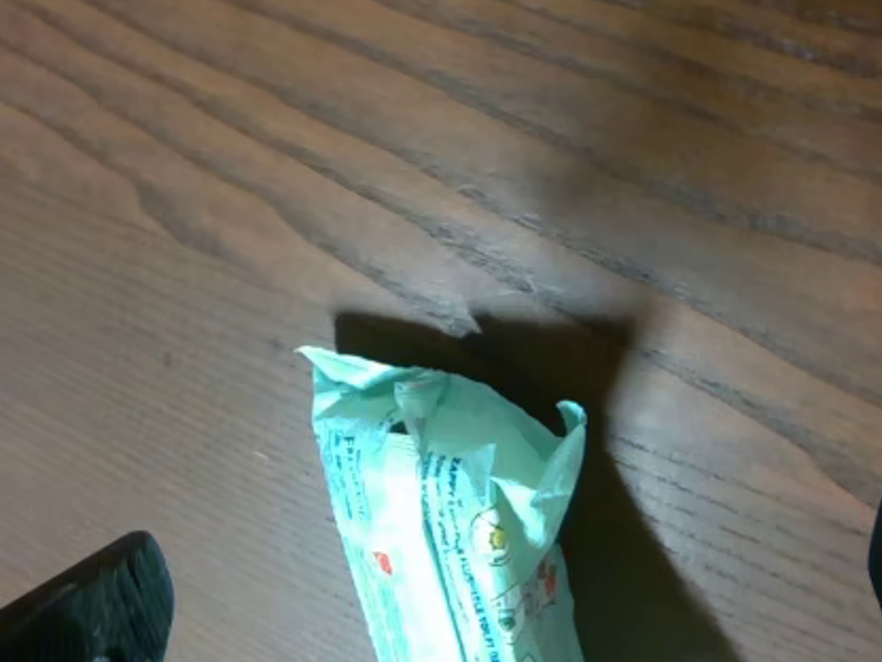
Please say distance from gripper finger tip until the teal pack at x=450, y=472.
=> approx 4.1 centimetres
